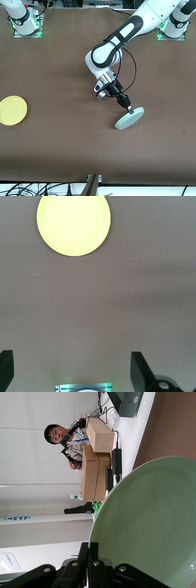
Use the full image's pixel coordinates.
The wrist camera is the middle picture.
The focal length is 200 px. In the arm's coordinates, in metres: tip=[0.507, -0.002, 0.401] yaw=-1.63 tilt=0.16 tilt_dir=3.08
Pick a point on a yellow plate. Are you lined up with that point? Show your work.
Yellow plate: at (73, 218)
Where the gripper would land: (81, 266)
Offset right in the picture ~ -0.018 m
Offset up in the picture ~ 0.127 m
Picture right, in the arm's axes = (cos(yaw), sin(yaw)) = (cos(-1.63), sin(-1.63)) = (-0.059, -0.998)
Picture up, in the arm's axes = (-sin(yaw), cos(yaw)) = (0.998, -0.059)
Move = offset right * picture right + offset up * picture up = -0.018 * (-0.059, -0.998) + 0.127 * (0.998, -0.059) = (0.128, 0.010) m
Goal = tip + move = (0.507, -0.002) + (0.128, 0.010) = (0.635, 0.008) m
Distance to move = sqrt(0.128**2 + 0.010**2) = 0.128 m
Lined up (within 0.02 m)? 0.128 >= 0.02, so no
